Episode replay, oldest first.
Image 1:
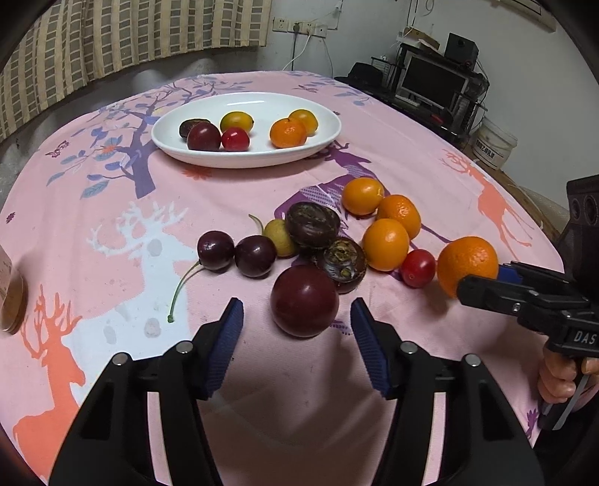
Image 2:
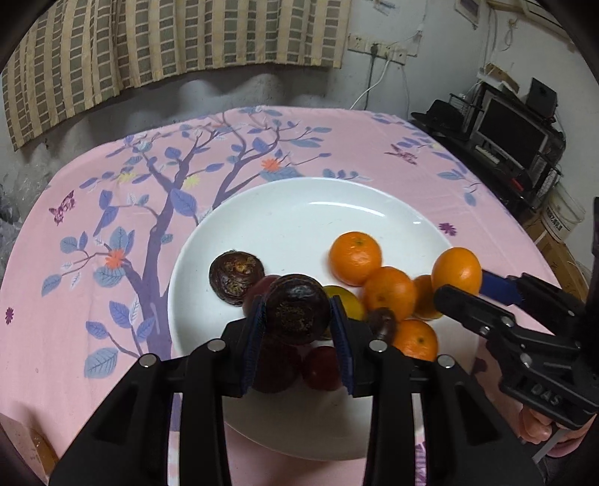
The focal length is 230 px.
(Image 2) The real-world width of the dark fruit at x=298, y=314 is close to 3 centimetres.
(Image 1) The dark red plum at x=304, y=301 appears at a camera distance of 12 centimetres.
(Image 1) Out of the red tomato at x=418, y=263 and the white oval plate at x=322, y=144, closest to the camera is the red tomato.
